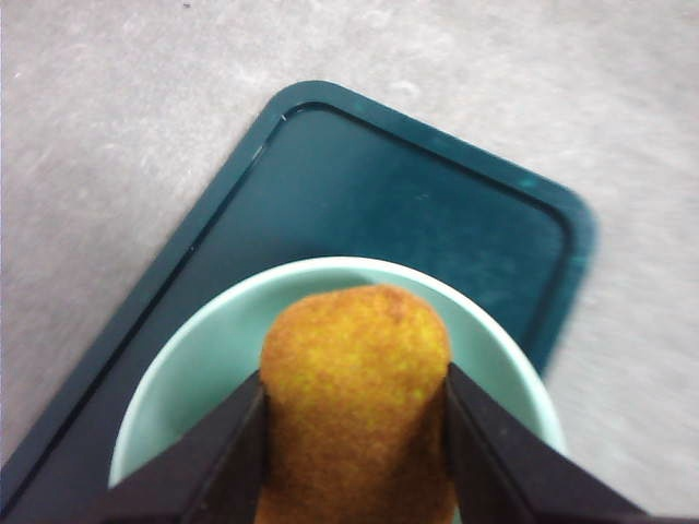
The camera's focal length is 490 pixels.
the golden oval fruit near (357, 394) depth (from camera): 4 in
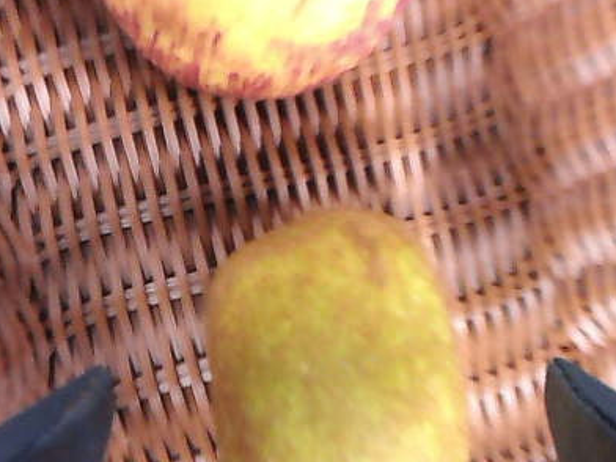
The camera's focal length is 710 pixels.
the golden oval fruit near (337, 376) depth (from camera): 6 in
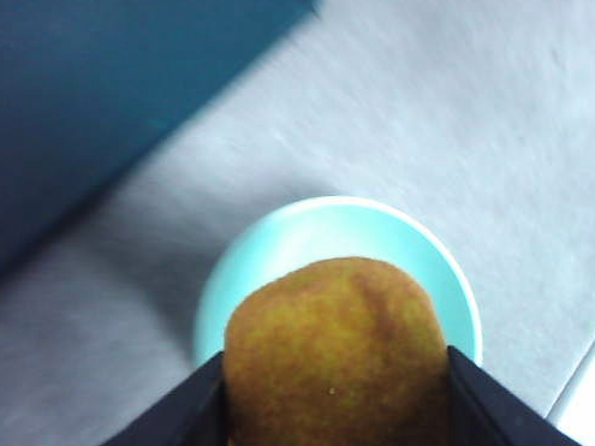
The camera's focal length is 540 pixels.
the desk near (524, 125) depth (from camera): 13 in
